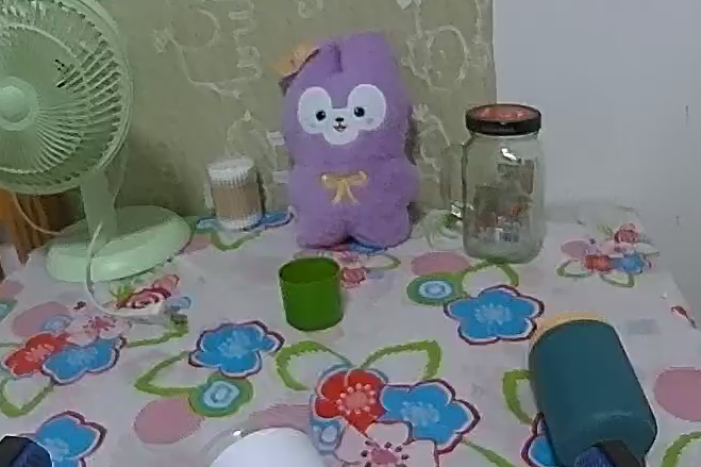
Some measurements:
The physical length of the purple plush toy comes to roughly 220 mm.
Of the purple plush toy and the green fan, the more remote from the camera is the purple plush toy.
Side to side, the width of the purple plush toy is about 123 mm.
